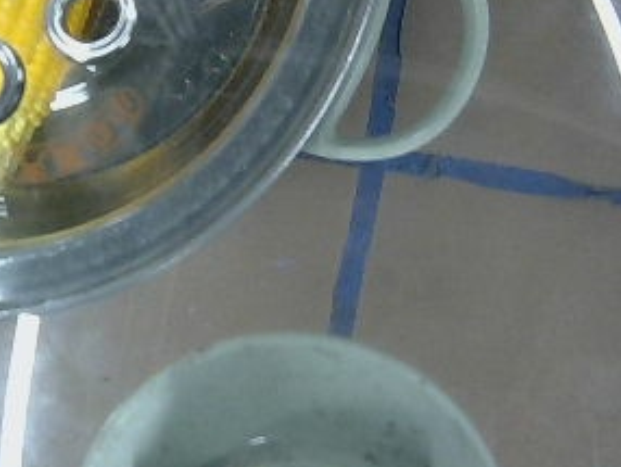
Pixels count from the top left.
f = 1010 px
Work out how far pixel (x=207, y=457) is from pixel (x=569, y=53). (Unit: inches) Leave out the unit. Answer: 12.1
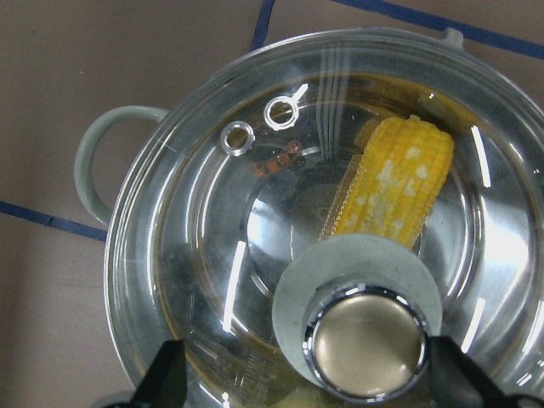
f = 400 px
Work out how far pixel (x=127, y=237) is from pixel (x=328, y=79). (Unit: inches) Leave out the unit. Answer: 5.1
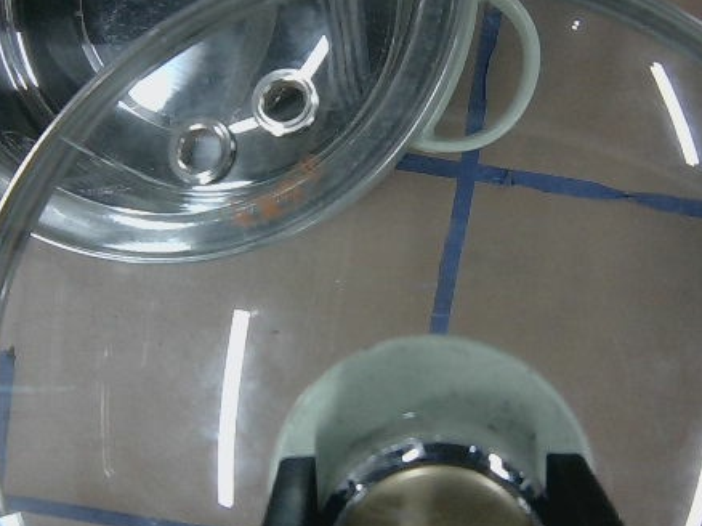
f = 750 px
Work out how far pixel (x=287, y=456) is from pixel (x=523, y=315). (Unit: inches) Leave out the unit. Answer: 11.5
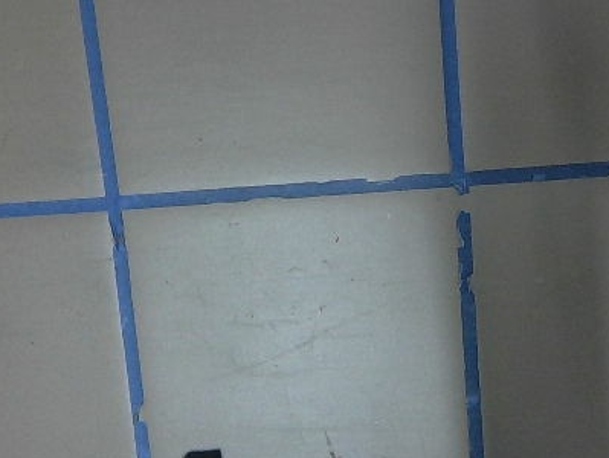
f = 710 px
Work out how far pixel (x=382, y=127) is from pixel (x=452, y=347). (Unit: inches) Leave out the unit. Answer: 6.3
